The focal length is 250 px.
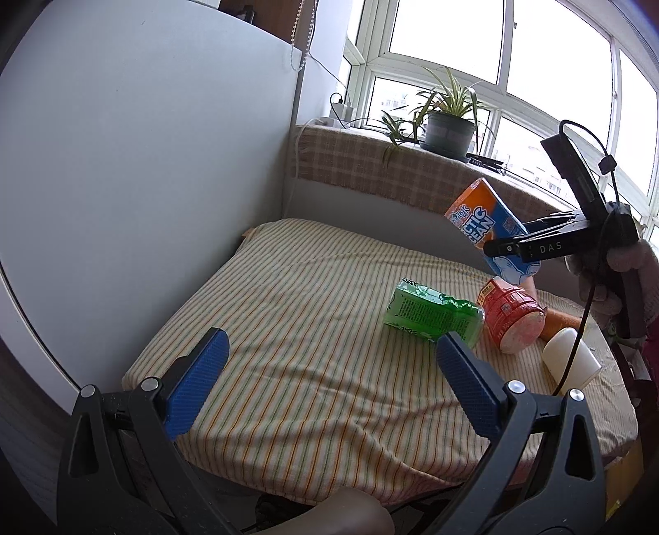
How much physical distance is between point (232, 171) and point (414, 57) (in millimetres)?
1155

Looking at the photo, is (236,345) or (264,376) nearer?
(264,376)

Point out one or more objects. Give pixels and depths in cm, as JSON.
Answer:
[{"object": "striped bench", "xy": [313, 370], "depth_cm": 23.3}]

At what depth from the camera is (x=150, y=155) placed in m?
0.23

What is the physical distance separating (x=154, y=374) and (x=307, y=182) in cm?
53.0

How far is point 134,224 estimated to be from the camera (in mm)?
236

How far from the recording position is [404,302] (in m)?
0.28

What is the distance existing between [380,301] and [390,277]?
67 mm

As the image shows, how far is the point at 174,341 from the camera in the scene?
232mm

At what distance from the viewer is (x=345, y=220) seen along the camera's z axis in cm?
62.3

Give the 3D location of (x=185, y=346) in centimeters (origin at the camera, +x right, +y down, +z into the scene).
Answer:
(-15.6, 9.1, 23.0)

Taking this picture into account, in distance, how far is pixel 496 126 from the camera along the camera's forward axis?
96.7 cm

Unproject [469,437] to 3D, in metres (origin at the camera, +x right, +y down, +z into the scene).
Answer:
(0.139, 0.175, 0.181)

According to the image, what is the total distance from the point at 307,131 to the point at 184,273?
0.42 meters

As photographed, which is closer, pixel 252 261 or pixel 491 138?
pixel 252 261

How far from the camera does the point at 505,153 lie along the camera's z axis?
1.03 m

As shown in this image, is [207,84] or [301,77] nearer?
[207,84]

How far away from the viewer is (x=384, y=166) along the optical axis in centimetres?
53.9
